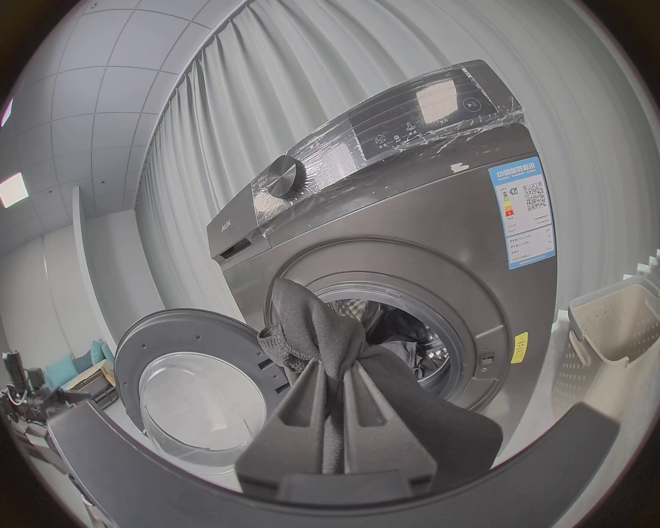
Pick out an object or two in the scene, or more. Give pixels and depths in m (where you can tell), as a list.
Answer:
- basket [613,337]
- garment [310,330]: 0.088 m

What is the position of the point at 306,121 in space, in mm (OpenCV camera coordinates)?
(-115, -652, 682)

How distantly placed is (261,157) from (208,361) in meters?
0.980

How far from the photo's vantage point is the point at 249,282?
14.03 inches

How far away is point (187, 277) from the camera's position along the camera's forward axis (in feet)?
5.314

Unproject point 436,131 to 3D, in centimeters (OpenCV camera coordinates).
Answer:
(10.5, -13.1, 13.6)

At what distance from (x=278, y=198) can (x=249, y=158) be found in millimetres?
876

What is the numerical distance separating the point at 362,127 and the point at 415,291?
0.696 feet

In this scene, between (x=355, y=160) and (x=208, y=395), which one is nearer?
(x=355, y=160)

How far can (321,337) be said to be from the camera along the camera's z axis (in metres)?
0.084

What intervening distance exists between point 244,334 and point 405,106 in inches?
17.80

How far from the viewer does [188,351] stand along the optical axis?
0.915ft

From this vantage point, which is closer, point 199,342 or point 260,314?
point 199,342

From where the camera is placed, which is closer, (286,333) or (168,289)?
(286,333)

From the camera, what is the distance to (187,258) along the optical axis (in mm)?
1492

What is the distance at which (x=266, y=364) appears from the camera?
34.2 cm

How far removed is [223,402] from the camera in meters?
0.299

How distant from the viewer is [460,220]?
16.1 cm
